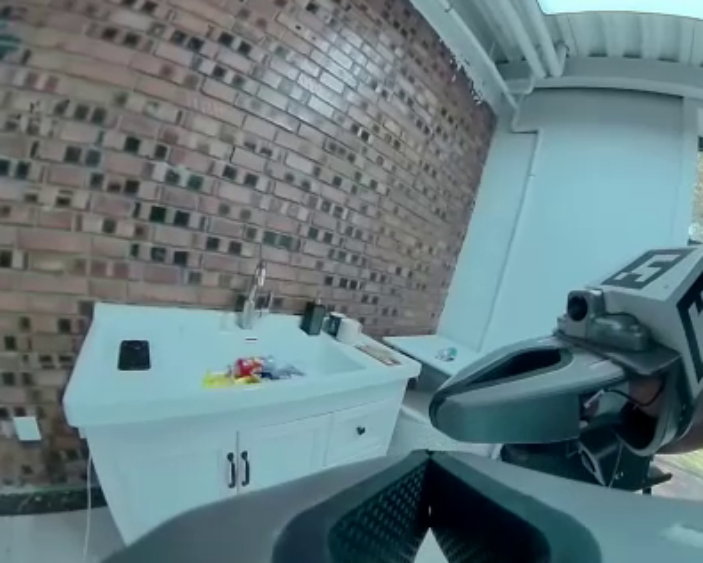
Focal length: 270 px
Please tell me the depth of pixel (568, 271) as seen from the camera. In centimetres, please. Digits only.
122.9

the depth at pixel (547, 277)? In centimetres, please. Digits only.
132.6

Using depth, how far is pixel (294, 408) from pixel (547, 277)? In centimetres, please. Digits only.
150.5

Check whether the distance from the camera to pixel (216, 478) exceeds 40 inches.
No.

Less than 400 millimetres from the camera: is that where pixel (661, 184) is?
No.

